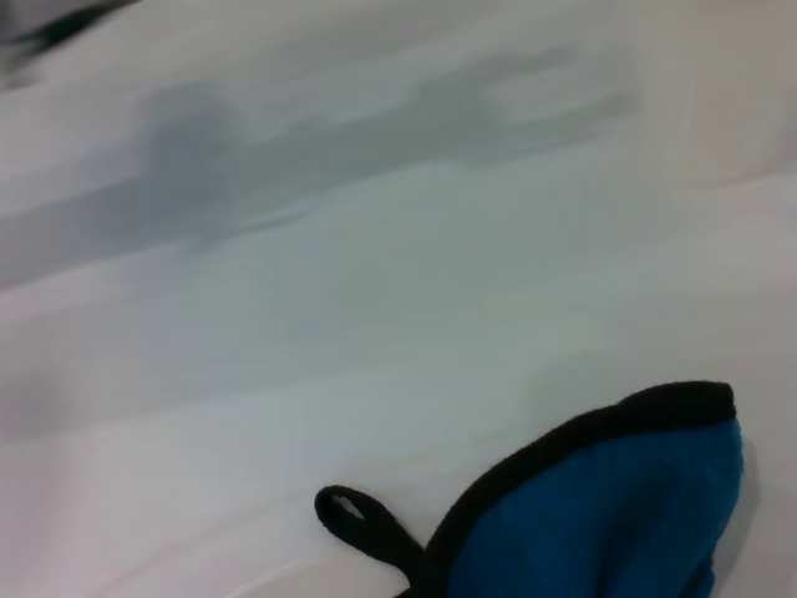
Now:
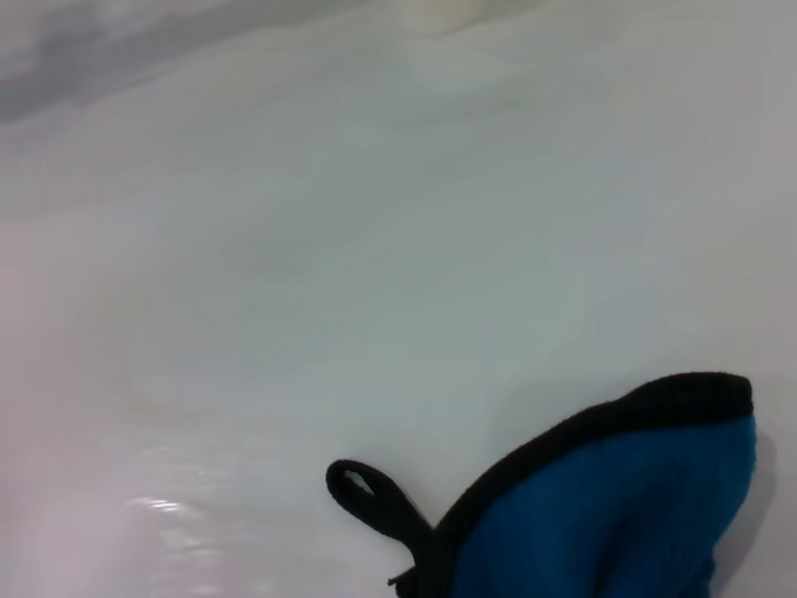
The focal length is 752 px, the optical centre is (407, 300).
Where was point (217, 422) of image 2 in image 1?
out of view
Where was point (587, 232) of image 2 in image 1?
out of view
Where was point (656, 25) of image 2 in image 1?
out of view
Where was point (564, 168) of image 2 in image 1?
out of view
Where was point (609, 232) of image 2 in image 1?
out of view
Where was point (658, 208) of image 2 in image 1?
out of view
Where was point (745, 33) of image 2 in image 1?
out of view
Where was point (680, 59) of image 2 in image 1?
out of view
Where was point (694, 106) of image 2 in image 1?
out of view
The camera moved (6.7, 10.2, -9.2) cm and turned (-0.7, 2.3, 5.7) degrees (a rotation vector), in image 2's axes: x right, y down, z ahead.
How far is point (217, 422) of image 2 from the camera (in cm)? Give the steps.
Match in image 1: out of view, so can't triangulate
Estimated depth ≈ 33.5 cm
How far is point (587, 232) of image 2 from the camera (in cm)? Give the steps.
Match in image 1: out of view, so can't triangulate
Estimated depth ≈ 33.6 cm
